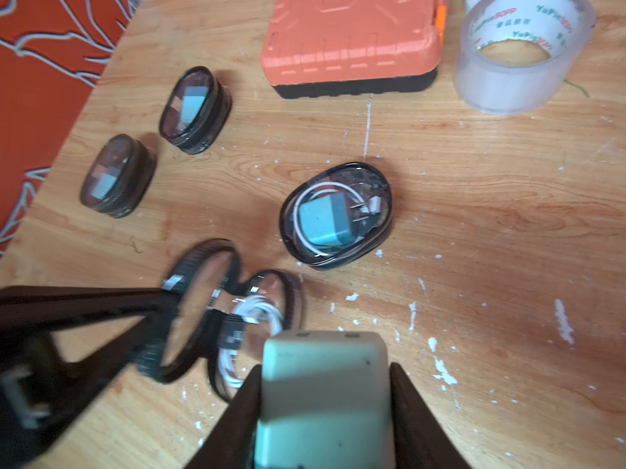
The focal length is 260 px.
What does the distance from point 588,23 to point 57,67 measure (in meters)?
0.774

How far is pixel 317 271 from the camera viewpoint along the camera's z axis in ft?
0.843

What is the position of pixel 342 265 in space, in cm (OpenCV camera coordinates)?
(2.8, 2.7, 24.2)

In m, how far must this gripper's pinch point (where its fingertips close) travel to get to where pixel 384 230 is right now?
0.140

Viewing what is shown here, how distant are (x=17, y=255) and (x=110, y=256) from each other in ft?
0.691

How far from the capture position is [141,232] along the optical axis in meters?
0.359

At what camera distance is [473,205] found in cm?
22.2

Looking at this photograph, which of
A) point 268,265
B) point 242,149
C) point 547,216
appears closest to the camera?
point 547,216

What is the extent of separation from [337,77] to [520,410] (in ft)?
1.009

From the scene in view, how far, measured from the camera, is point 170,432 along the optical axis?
26.4 centimetres

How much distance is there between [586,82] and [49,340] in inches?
16.22

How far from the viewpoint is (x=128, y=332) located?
16.6 centimetres

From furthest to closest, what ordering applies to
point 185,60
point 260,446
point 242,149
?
point 185,60
point 242,149
point 260,446

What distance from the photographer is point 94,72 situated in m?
0.560

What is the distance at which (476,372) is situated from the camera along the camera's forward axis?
0.623 feet

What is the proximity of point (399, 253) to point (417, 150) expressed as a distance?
0.100m

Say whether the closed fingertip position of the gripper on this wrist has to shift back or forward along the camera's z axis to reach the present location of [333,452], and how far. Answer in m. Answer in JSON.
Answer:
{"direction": "back", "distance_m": 0.021}

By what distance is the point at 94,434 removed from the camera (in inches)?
11.60

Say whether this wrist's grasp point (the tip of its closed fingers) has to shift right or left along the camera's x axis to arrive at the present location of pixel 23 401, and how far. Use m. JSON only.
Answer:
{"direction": "left", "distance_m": 0.131}

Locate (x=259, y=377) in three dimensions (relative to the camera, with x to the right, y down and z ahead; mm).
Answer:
(-17, 43, 86)

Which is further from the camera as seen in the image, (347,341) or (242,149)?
(242,149)

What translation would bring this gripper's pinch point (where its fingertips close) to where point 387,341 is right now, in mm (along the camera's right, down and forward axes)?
(56, 35, 121)

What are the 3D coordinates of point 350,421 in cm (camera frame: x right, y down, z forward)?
(1.1, 5.0, 7.6)

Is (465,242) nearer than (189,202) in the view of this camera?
Yes

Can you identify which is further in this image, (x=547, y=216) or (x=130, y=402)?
(x=130, y=402)

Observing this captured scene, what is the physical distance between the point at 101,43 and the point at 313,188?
636mm

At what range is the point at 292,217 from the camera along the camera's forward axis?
242 mm
